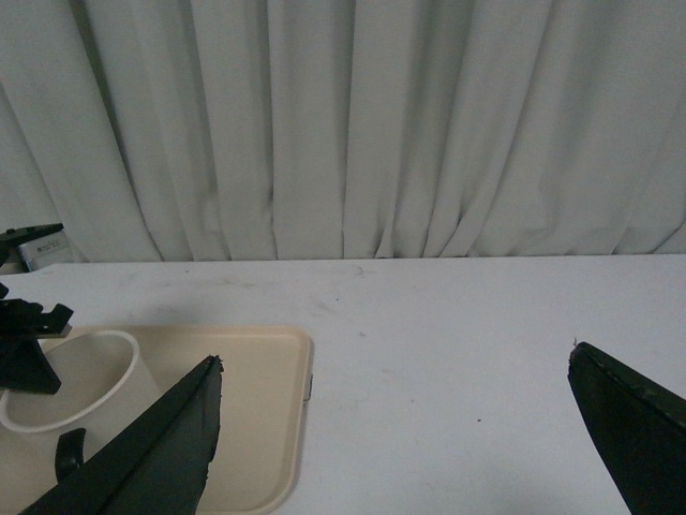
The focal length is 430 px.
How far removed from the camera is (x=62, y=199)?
1.889 ft

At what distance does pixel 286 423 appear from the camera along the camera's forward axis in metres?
0.40

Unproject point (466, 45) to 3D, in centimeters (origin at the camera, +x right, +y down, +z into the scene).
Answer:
(13.6, -24.0, 46.9)

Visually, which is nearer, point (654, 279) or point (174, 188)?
point (174, 188)

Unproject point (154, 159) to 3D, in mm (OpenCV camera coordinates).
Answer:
(-247, -135, 556)

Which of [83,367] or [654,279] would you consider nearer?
[83,367]

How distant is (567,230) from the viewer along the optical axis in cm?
62.4

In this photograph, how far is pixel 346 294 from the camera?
22.93 inches

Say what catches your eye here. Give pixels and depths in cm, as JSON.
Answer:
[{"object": "plate", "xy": [257, 414], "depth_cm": 40.4}, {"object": "mug", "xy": [102, 371], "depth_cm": 34.6}]

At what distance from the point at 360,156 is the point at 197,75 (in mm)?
213

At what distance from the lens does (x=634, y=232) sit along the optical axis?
2.070ft

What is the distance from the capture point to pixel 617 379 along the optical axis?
0.09 metres

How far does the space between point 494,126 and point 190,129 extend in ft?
1.22

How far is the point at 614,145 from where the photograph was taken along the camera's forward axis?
538 mm

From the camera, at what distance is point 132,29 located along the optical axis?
466 mm

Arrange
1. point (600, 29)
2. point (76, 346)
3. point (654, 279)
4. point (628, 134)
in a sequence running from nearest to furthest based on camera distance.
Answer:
point (76, 346)
point (600, 29)
point (628, 134)
point (654, 279)

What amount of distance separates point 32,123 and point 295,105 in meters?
0.32

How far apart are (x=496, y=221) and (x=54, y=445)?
22.09 inches
